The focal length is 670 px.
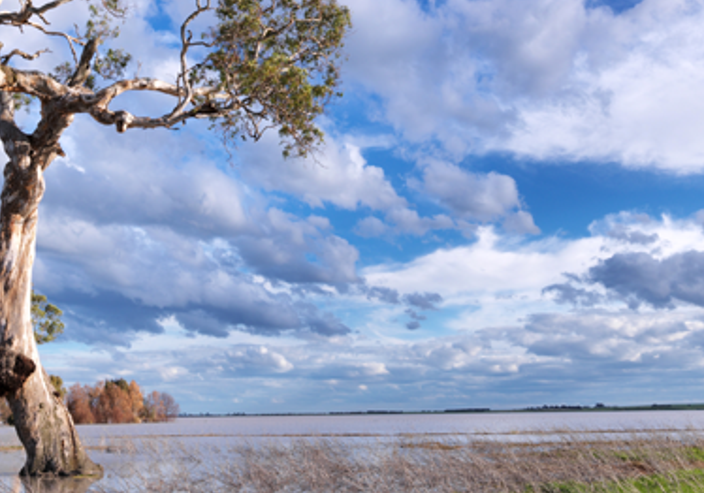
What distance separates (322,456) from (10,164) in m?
14.8

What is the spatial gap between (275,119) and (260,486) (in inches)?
492

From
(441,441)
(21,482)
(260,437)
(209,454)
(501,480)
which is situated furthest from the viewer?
(260,437)

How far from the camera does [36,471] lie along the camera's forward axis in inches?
886

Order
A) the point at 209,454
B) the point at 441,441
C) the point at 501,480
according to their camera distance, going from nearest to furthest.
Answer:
the point at 501,480, the point at 209,454, the point at 441,441

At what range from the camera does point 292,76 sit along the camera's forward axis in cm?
2289

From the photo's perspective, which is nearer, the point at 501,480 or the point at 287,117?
the point at 501,480

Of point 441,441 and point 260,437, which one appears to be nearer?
point 441,441

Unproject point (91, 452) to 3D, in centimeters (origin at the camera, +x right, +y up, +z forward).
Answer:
(-1325, -1036, 3392)

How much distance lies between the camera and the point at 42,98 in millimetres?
22663

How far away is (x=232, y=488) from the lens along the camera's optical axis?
1920 centimetres

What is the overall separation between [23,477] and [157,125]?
42.0 ft

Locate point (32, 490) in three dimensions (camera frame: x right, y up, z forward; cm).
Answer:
(-968, -733, 2023)

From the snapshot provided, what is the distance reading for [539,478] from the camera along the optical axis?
19.1 m

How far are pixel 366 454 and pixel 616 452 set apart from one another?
33.7 feet

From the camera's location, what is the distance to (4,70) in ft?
72.7

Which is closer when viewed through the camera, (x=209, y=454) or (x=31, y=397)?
(x=31, y=397)

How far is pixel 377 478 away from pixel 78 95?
15.4m

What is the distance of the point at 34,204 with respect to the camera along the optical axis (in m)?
23.1

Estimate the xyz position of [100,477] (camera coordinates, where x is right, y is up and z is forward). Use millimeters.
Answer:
(-8626, -7827, 22969)

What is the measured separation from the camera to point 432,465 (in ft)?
72.7

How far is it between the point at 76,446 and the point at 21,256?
6.85 meters

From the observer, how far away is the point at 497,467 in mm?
22008
